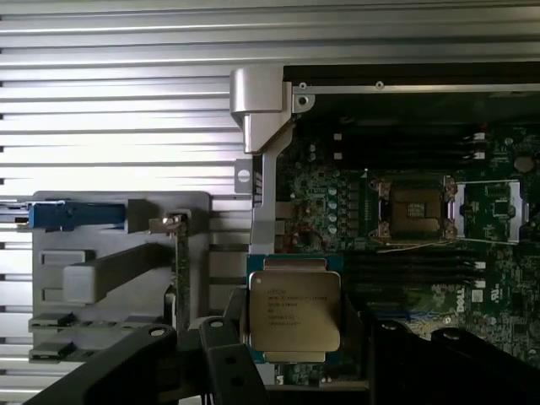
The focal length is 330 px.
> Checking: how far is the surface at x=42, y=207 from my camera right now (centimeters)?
Around 24.1 cm
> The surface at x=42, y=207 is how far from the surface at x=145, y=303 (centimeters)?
Around 19.1 cm
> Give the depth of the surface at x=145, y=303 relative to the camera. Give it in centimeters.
Around 39.3 cm
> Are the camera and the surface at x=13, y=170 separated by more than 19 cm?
Yep
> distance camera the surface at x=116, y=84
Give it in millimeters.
Around 400 mm
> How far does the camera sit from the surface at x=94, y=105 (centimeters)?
Around 40.2 cm
